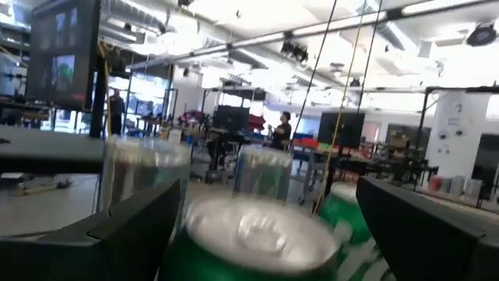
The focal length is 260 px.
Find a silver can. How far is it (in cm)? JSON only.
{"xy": [263, 163], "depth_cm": 22.9}
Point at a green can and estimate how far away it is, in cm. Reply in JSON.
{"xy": [248, 240], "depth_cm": 7.9}
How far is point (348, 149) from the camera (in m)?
3.06
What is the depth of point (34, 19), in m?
1.00
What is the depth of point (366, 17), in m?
3.36
